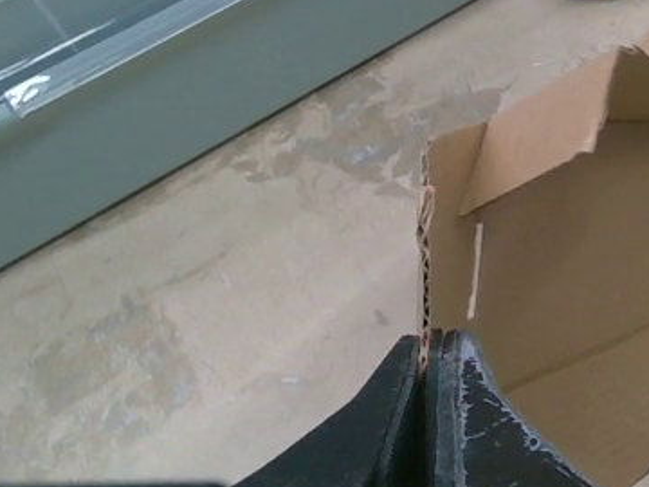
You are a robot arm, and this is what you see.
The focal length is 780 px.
Need depth of the spot at pixel column 173, row 242 from the camera.
a: 46.0 cm b: 73.8 cm c: 118.6 cm d: 28.6 cm
a
Estimate depth: the spot at pixel column 514, row 341.
a: 11.2 cm b: 22.8 cm
b
Who is nearer to the camera, the spot at pixel column 58, row 412 or the spot at pixel column 640, row 76?
a: the spot at pixel column 640, row 76 b: the spot at pixel column 58, row 412
a
depth of the spot at pixel column 565, row 305
a: 23.6 cm b: 47.3 cm c: 11.8 cm d: 94.8 cm
a
